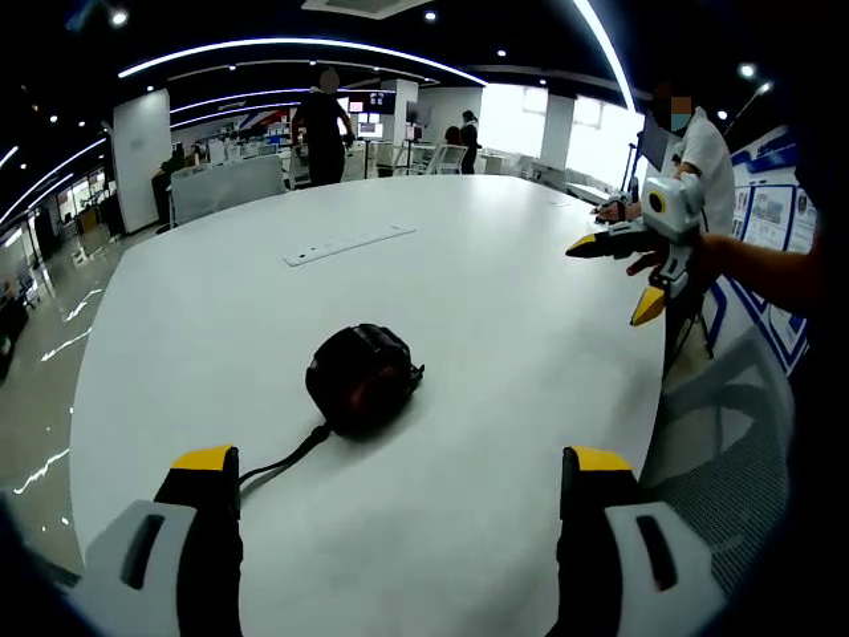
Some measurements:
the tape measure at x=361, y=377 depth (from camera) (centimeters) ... 20.5
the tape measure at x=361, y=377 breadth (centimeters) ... 9.0
